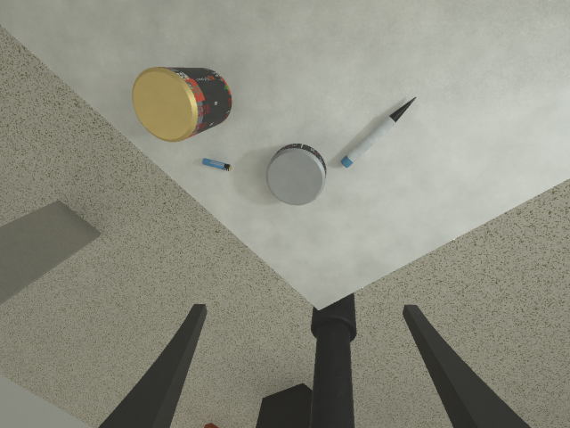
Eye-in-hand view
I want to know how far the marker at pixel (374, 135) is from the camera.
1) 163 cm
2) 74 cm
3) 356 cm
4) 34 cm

4

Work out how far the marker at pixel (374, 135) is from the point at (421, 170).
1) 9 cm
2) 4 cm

1

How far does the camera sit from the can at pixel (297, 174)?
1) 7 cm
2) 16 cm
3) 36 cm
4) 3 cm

3

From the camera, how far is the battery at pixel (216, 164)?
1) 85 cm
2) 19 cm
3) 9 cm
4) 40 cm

4

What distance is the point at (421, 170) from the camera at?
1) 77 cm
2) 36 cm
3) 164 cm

2

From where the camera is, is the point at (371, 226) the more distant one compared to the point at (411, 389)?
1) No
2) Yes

1

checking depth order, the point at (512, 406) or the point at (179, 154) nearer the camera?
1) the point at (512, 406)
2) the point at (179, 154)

2

